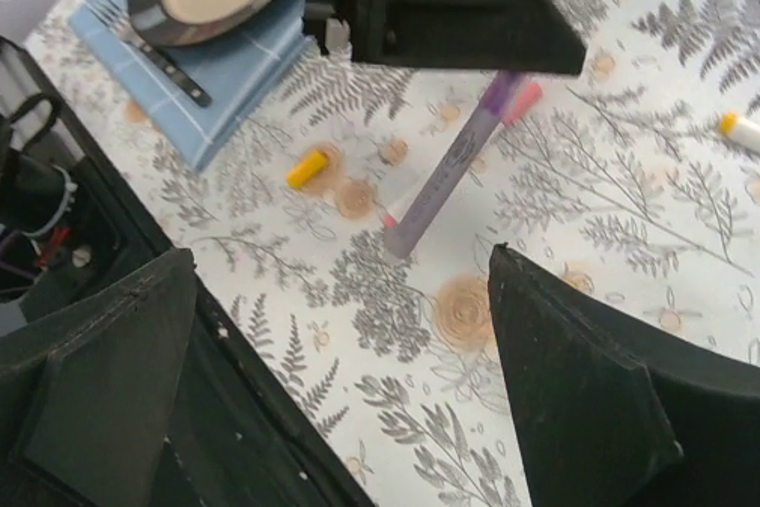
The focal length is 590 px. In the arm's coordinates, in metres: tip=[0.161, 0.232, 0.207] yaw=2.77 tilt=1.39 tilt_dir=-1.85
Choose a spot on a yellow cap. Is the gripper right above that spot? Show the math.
Yellow cap: pixel (312, 164)
Where the gripper would land: (520, 380)
Gap right in the image ~ -0.117 m
Gap up in the image ~ 0.150 m
Image right, in the arm's axes = (cos(yaw), sin(yaw)) = (cos(2.77), sin(2.77)) = (-0.932, 0.363)
Image up, in the arm's axes = (-sin(yaw), cos(yaw)) = (-0.363, -0.932)
Move = gap right * image right + gap up * image up = -0.117 * (-0.932, 0.363) + 0.150 * (-0.363, -0.932) = (0.055, -0.182) m
Goal = tip + move = (0.161, 0.232) + (0.055, -0.182) = (0.216, 0.050) m
Length of the move = sqrt(0.055**2 + (-0.182)**2) = 0.190 m
Lined up (within 0.02 m)? 0.190 >= 0.02, so no
